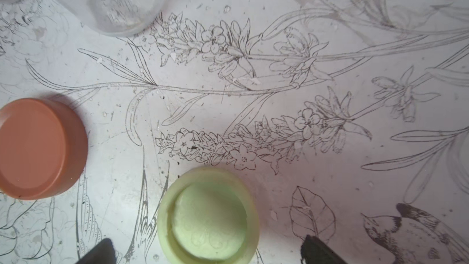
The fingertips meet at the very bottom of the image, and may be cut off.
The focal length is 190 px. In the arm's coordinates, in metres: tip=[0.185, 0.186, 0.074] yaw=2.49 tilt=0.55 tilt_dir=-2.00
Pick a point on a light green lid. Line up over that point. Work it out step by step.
Light green lid: at (207, 224)
Spot straight below the gripper: (219, 213)
Gap right in the picture ≈ -0.010 m
Gap up in the picture ≈ -0.007 m
Picture right, in the arm's axes = (cos(yaw), sin(yaw)) = (cos(2.49), sin(2.49)) = (-0.795, 0.606)
Picture up, in the arm's axes = (-sin(yaw), cos(yaw)) = (-0.606, -0.795)
Move = gap right * picture right + gap up * picture up = -0.010 * (-0.795, 0.606) + (-0.007) * (-0.606, -0.795) = (0.012, 0.000) m
New position = tip + move = (0.185, 0.186) + (0.012, 0.000) = (0.197, 0.186) m
Distance to move = sqrt(0.012^2 + 0.000^2) = 0.012 m
Lined up already (within 0.02 m)? 0.012 < 0.02, so yes
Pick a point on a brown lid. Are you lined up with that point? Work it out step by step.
Brown lid: at (34, 147)
Spot straight below the gripper: (219, 213)
Gap right in the picture ≈ -0.155 m
Gap up in the picture ≈ 0.048 m
Picture right, in the arm's axes = (cos(yaw), sin(yaw)) = (cos(2.49), sin(2.49)) = (-0.795, 0.606)
Picture up, in the arm's axes = (-sin(yaw), cos(yaw)) = (-0.606, -0.795)
Move = gap right * picture right + gap up * picture up = -0.155 * (-0.795, 0.606) + 0.048 * (-0.606, -0.795) = (0.094, -0.132) m
New position = tip + move = (0.185, 0.186) + (0.094, -0.132) = (0.279, 0.054) m
Distance to move = sqrt(0.094^2 + (-0.132)^2) = 0.162 m
Lined up (within 0.02 m)? 0.162 >= 0.02, so no
